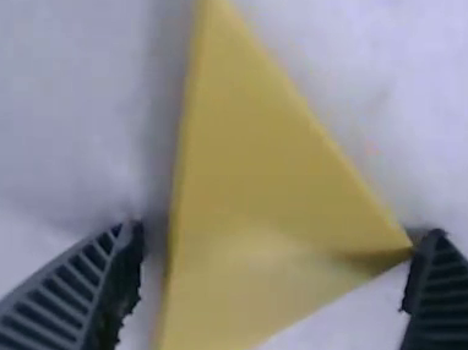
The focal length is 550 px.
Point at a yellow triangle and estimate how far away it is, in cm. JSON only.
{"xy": [281, 228], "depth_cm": 11.4}
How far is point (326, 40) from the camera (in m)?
0.10
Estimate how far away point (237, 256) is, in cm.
11.8
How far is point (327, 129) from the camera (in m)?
0.11
